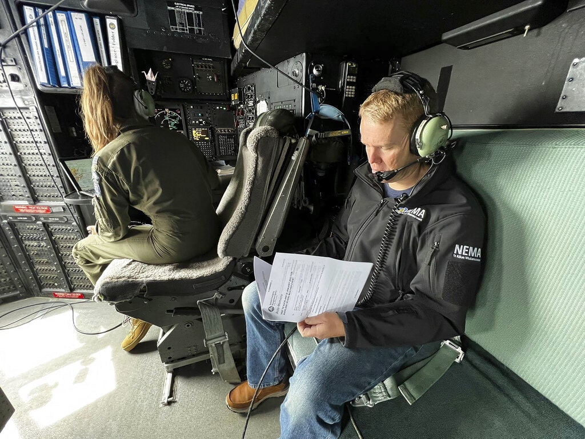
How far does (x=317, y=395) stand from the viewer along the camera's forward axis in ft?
2.12

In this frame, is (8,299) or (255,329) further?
(8,299)

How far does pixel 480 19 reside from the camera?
815 millimetres

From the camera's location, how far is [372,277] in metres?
0.82

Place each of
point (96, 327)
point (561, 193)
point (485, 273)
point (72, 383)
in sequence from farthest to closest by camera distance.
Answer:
point (96, 327) → point (72, 383) → point (485, 273) → point (561, 193)

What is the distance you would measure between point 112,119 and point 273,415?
1540 mm

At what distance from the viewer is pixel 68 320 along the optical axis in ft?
5.69

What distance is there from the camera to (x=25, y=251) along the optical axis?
6.11 ft

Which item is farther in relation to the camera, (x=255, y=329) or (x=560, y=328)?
(x=255, y=329)

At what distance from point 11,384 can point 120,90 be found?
1.63 metres

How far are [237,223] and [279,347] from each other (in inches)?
20.8

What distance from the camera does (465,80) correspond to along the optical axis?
103cm

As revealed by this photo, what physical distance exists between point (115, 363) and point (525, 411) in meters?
1.82

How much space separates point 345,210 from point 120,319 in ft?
5.70

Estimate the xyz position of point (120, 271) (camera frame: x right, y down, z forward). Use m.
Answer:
(-0.82, 0.25, 1.18)

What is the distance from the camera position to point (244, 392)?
3.75 ft

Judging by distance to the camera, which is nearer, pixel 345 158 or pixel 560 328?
pixel 560 328

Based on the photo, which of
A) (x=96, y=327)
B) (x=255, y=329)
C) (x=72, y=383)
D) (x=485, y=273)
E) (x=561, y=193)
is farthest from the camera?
(x=96, y=327)

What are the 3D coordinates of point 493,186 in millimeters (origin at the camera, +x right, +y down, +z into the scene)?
(598, -99, 741)

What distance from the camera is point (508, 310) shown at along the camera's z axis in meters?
0.71

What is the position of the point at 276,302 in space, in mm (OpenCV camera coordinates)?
(-47, 239, 721)

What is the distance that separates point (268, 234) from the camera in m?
1.14

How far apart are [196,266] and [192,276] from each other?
0.40 feet
